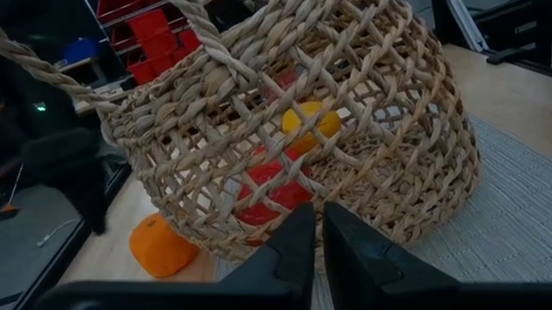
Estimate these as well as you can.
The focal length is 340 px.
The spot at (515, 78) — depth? 488 millimetres, roughly.
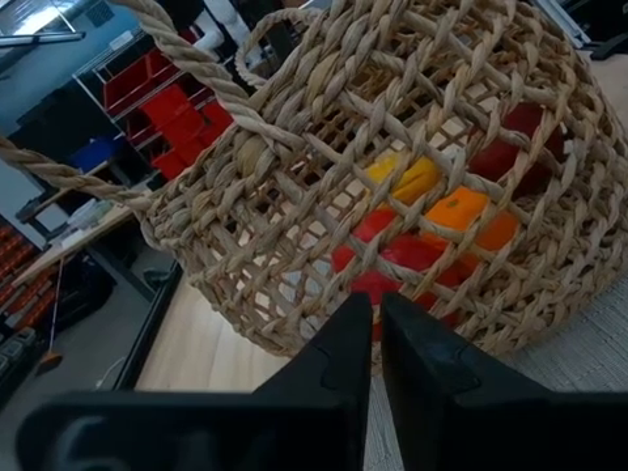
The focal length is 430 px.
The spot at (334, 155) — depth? 185 millimetres, roughly.
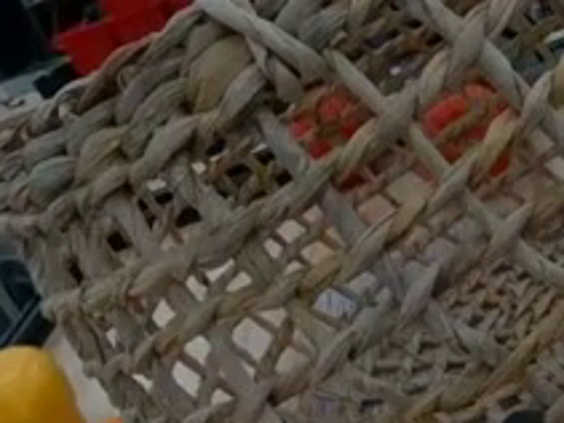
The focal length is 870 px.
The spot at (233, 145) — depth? 211 millimetres, roughly.
